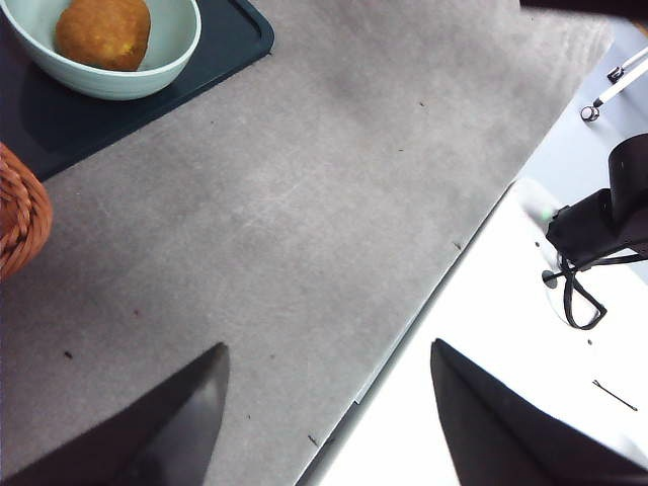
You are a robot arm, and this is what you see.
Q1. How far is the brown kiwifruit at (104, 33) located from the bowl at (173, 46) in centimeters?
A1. 5.3 centimeters

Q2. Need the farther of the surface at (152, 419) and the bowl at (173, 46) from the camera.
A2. the bowl at (173, 46)

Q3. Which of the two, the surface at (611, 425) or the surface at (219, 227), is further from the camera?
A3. the surface at (611, 425)

